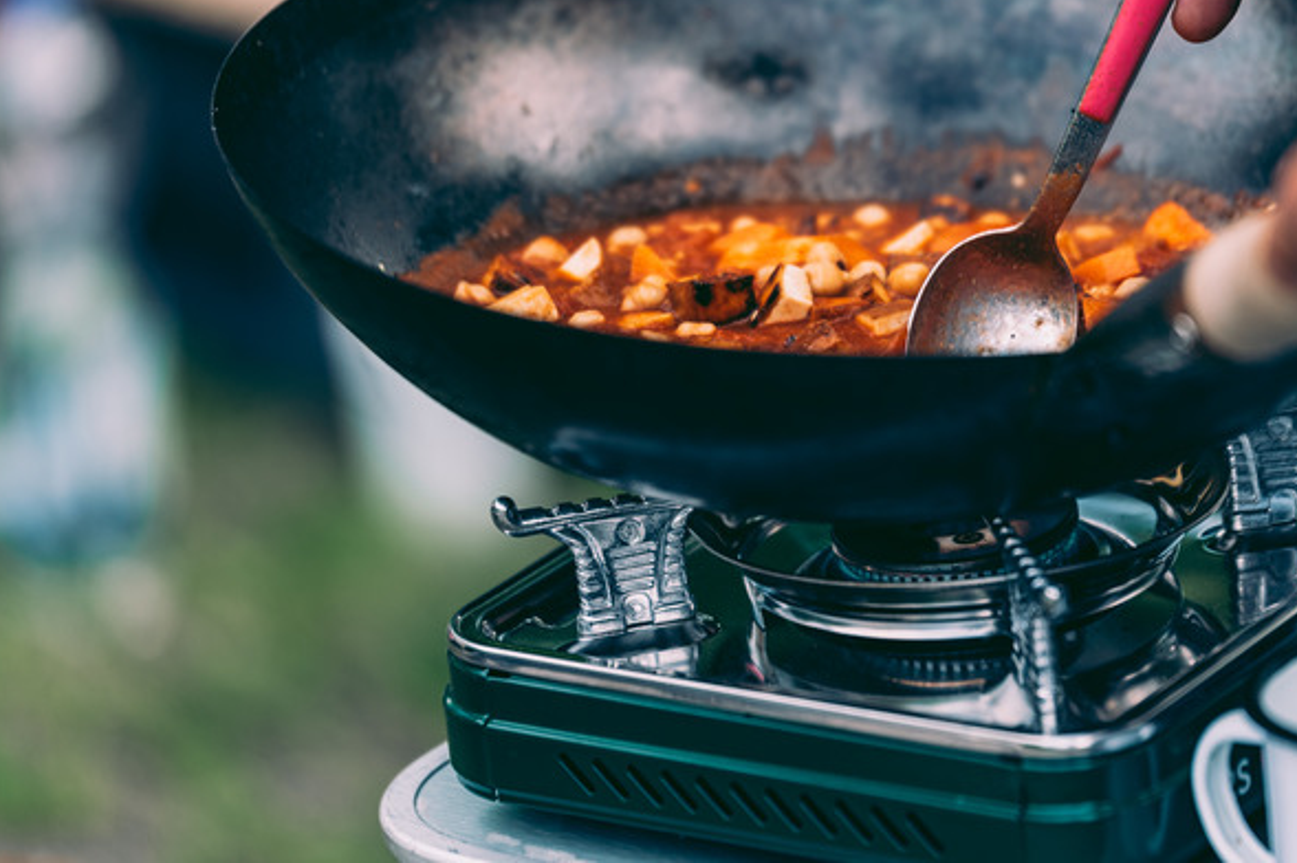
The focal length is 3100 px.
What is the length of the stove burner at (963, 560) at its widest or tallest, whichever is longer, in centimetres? 16.1 cm.
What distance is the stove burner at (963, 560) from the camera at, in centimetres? 104.2 cm.
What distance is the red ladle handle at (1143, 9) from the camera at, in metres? 1.063 m.
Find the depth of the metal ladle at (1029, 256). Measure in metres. 1.093 m.
